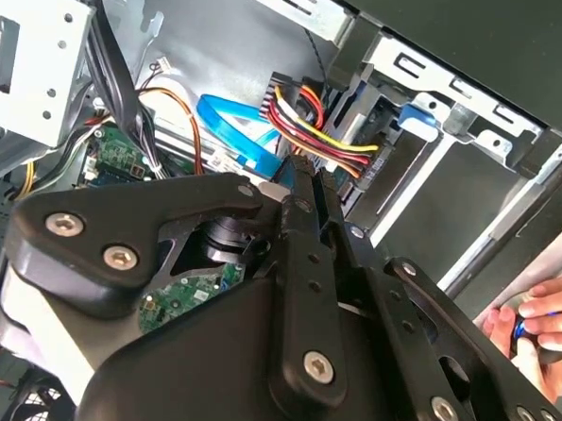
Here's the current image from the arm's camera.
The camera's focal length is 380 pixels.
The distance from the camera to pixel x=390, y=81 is 16.7 centimetres.
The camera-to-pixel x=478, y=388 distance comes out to 8.9 centimetres.
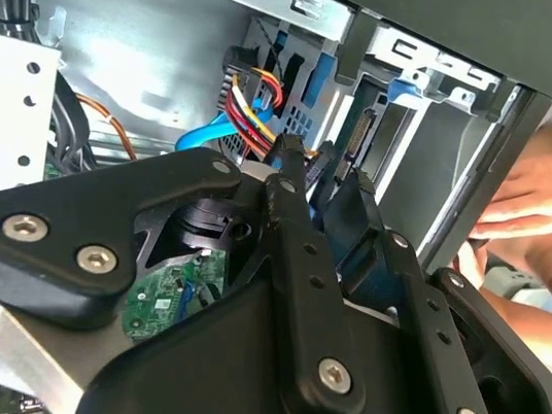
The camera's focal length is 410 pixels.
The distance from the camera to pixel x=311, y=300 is 7.6 centimetres.
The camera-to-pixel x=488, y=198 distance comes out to 22.4 centimetres.
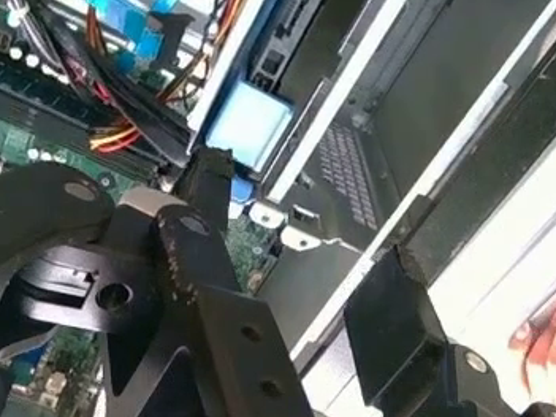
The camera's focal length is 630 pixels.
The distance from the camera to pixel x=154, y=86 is 32.1 centimetres.
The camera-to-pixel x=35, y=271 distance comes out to 9.6 centimetres.
